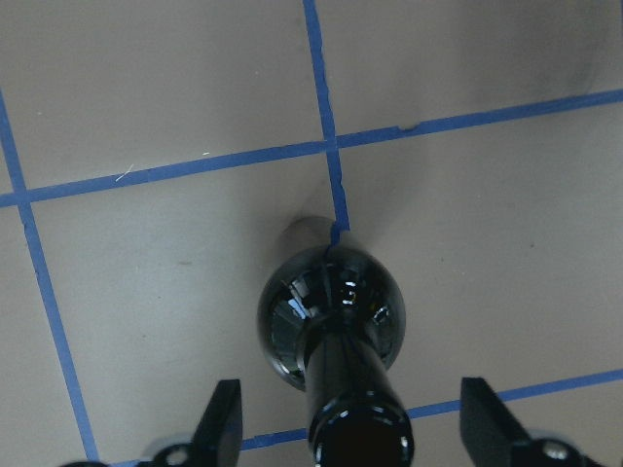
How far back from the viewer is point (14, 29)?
328 mm

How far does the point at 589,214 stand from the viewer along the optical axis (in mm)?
373

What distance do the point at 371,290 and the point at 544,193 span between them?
235 mm

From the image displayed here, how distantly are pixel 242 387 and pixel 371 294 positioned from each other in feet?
0.73

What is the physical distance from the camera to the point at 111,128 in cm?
34.3

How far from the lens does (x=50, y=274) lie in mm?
359

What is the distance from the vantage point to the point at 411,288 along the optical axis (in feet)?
1.23

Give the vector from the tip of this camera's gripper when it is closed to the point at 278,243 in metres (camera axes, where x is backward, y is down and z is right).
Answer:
(-0.203, -0.050, -0.042)

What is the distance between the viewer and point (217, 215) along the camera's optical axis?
357 mm

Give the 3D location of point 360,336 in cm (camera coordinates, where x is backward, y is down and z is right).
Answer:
(-17.6, 4.0, 1.7)

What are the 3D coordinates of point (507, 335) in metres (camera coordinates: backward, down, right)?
(-0.388, 0.088, 0.165)

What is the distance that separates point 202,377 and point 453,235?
0.24 m

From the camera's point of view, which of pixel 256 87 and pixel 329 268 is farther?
pixel 256 87

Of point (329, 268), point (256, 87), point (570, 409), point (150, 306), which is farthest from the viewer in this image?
point (570, 409)

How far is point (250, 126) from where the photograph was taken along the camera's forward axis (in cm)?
34.7

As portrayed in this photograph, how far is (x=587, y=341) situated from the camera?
39.3 centimetres

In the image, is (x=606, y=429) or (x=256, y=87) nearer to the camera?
(x=256, y=87)

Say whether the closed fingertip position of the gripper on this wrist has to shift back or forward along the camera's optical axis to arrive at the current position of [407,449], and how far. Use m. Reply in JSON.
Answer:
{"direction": "back", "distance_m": 0.038}

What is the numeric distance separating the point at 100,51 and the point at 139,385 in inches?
10.54

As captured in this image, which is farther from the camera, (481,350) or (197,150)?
(481,350)

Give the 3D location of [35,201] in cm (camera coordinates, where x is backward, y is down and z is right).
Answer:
(-34.9, -2.4, -21.8)

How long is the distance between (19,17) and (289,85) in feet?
0.66

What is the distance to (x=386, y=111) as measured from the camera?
351 mm

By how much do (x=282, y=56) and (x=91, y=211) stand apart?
191 millimetres

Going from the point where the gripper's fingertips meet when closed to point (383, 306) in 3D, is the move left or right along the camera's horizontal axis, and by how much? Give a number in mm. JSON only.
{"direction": "right", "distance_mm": 19}

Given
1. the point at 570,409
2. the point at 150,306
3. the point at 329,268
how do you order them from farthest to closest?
the point at 570,409
the point at 150,306
the point at 329,268

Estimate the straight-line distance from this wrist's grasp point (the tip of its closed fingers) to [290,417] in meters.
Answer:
0.25
